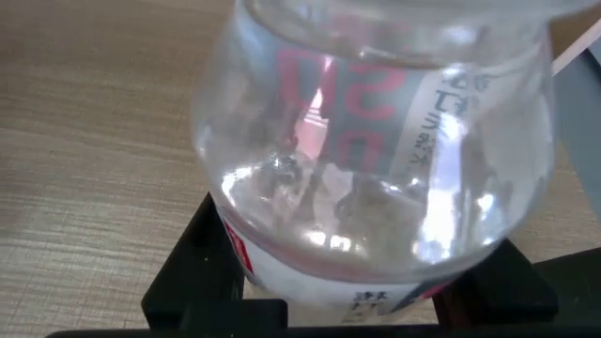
Query: The spot at pixel (x=14, y=104) and the spot at pixel (x=507, y=54): distance?
[A] 0.397 m
[B] 0.807 m
[C] 1.641 m
Result: [A]
Query: From the camera's point of view, is the spot at pixel (x=14, y=104) more than 0.4 m away?
[A] No
[B] Yes
Result: [A]
Query: The spot at pixel (x=210, y=31) — depth?
[A] 0.272 m
[B] 0.170 m
Result: [A]
Query: What distance is the spot at pixel (x=167, y=108) from the camera at?
[A] 0.227 m
[B] 0.116 m
[C] 0.059 m
Result: [A]
Query: what depth is the spot at pixel (x=507, y=54) at
[A] 0.156 m
[B] 0.274 m
Result: [B]
